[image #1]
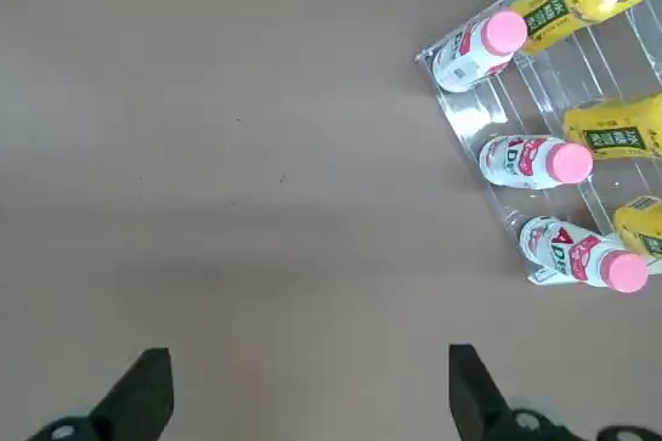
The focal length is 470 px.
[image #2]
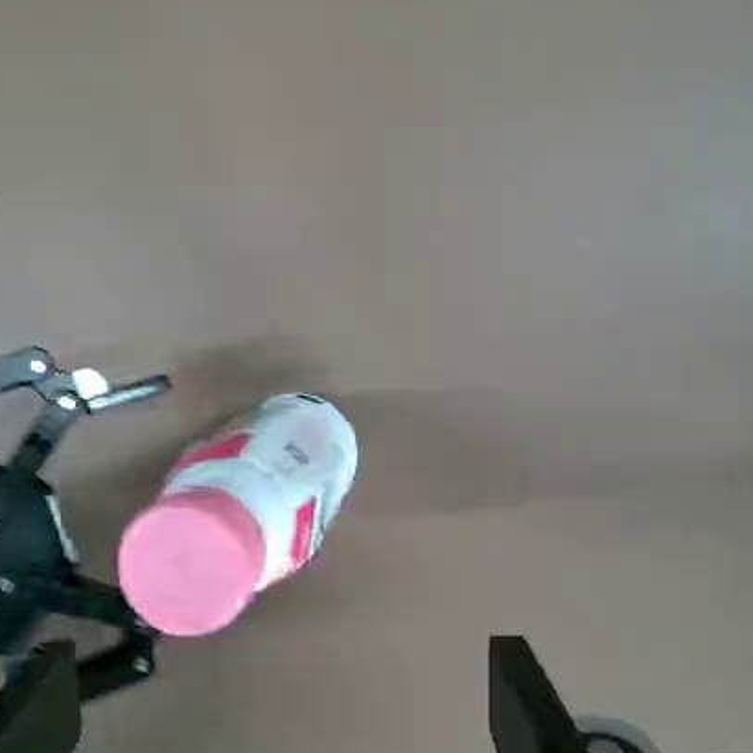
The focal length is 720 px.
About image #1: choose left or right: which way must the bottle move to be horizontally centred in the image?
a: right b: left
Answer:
b
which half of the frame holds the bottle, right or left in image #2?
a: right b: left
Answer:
b
